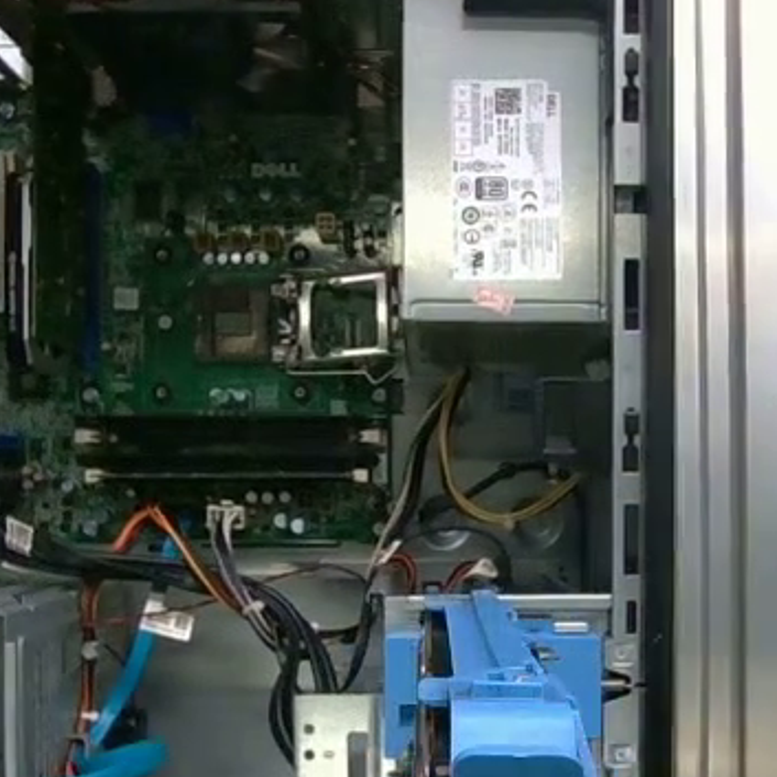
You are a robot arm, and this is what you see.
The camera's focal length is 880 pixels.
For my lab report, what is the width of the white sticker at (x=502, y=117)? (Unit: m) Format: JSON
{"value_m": 0.042}

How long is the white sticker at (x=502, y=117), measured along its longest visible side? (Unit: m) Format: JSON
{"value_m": 0.078}

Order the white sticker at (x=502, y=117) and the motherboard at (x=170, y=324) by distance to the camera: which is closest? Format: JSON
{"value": "white sticker"}

